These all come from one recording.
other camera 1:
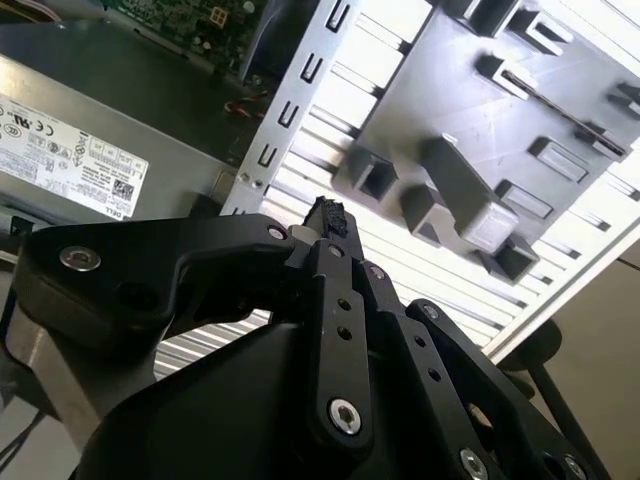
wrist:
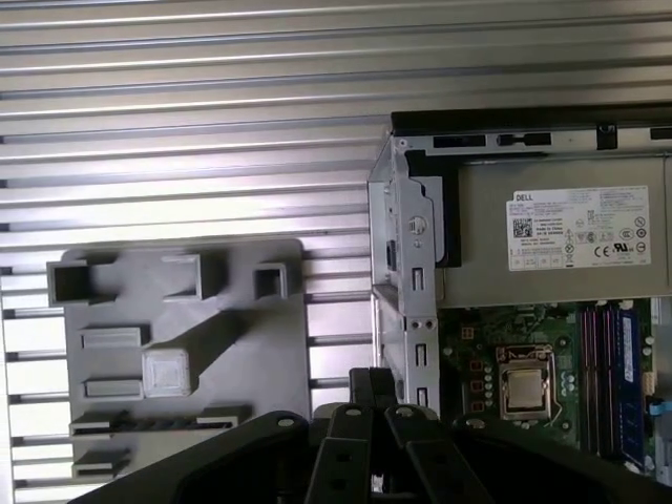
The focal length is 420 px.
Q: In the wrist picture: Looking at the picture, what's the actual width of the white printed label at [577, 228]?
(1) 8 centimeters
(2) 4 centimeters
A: (2) 4 centimeters
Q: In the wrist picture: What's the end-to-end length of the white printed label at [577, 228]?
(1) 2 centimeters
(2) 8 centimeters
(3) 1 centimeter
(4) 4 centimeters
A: (2) 8 centimeters
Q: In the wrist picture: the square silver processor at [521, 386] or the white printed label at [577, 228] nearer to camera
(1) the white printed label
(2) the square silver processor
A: (1) the white printed label
